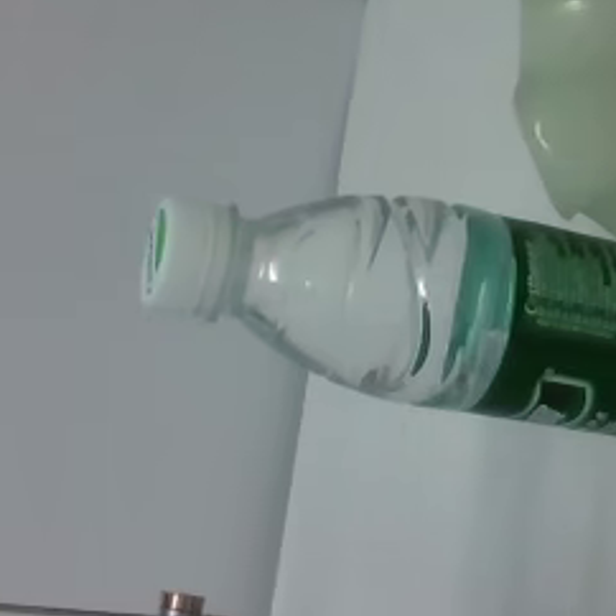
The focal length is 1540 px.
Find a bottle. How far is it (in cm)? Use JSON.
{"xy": [469, 316], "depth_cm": 42.8}
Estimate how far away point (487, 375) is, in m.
0.43
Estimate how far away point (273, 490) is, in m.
0.87
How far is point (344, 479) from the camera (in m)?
0.78
